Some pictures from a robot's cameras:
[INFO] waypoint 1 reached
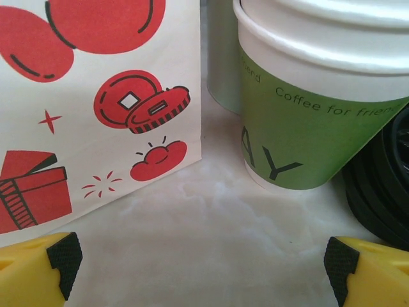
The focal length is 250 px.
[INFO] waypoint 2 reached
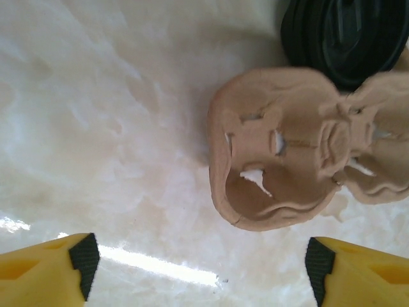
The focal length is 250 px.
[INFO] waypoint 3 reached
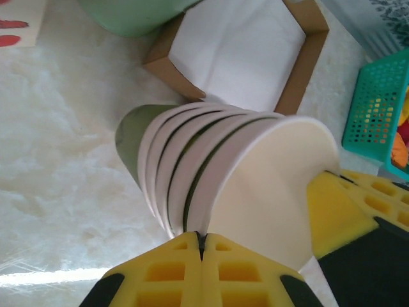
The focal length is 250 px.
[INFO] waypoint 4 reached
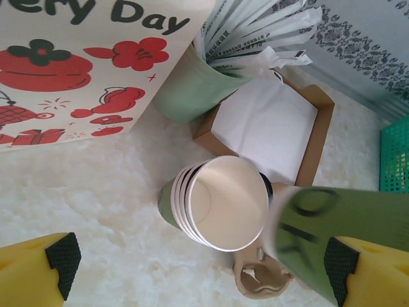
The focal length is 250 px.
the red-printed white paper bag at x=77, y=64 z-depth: 162 mm
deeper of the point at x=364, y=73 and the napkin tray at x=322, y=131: the point at x=364, y=73
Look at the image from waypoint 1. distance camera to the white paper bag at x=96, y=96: 110 mm
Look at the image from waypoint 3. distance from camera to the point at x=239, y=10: 324 mm
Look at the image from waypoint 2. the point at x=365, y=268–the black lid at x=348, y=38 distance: 183 mm
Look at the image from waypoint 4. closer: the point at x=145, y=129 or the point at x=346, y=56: the point at x=145, y=129
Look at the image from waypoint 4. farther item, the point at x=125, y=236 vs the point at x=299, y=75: the point at x=299, y=75
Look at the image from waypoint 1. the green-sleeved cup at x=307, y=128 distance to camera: 110 mm
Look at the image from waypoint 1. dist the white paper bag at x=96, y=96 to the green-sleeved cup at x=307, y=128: 94 mm
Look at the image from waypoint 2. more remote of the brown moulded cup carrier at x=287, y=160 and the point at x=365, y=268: the brown moulded cup carrier at x=287, y=160
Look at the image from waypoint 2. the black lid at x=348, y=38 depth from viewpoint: 189 mm
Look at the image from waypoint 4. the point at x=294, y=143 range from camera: 470 mm
